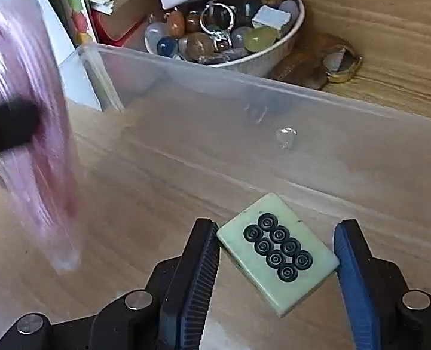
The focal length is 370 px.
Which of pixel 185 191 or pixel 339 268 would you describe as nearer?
pixel 339 268

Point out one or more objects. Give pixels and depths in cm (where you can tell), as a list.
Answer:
- pale green mahjong tile (277,252): 11.0 cm
- bagged rope (14,47)

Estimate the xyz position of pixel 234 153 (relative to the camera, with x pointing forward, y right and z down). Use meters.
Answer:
(0.225, 0.012, -0.013)

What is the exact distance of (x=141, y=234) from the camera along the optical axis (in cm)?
21.6

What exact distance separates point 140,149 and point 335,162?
0.14 meters

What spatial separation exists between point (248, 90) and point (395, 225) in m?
0.10

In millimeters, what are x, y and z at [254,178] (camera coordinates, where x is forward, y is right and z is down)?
(219, 23, 2)

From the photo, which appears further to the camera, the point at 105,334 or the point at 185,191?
the point at 185,191

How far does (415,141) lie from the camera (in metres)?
0.14

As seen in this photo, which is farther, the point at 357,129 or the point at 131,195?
the point at 131,195

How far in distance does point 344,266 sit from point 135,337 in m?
0.06

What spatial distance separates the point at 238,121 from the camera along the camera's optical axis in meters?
0.20

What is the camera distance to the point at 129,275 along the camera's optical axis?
0.665 feet

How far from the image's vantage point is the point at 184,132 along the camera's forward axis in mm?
243

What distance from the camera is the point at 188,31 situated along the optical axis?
22.3 centimetres

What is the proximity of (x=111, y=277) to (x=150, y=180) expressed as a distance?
0.225 ft

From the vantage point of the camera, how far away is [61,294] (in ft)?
0.67

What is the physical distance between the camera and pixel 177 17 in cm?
22.0
